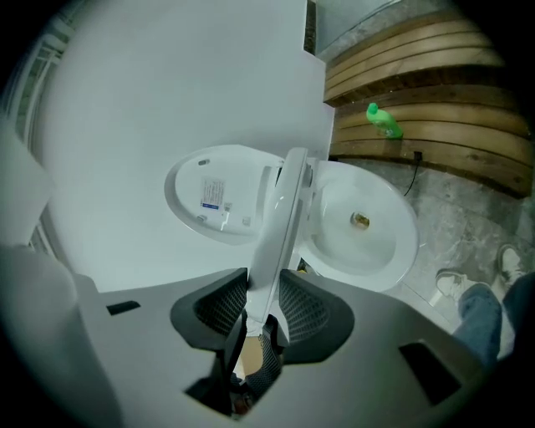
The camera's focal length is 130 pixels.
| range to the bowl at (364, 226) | 47.8 centimeters |
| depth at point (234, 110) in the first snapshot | 50.6 centimeters |
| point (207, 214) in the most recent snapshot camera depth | 56.8 centimeters |
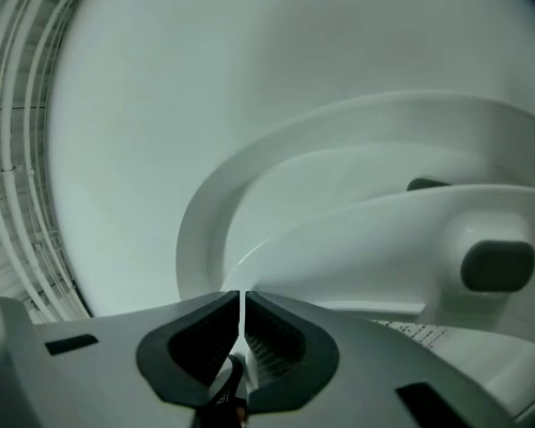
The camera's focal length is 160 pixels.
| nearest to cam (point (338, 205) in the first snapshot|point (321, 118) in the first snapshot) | point (338, 205) in the first snapshot |
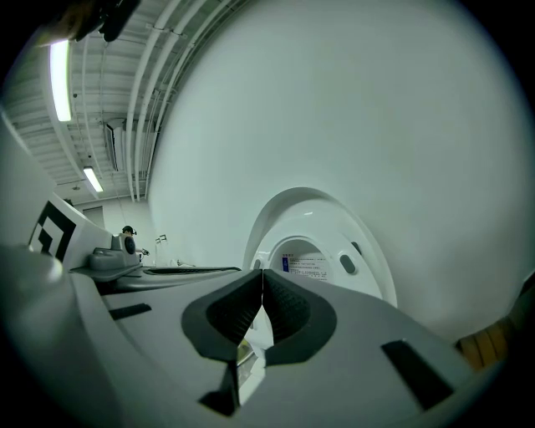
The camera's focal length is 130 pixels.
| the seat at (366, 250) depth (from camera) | 24.0 centimeters |
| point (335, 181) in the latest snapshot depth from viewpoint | 29.7 centimeters |
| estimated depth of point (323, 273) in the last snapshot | 30.0 centimeters |
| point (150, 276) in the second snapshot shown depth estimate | 25.3 centimeters |
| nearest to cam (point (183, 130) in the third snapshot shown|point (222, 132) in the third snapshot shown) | point (222, 132) in the third snapshot shown |
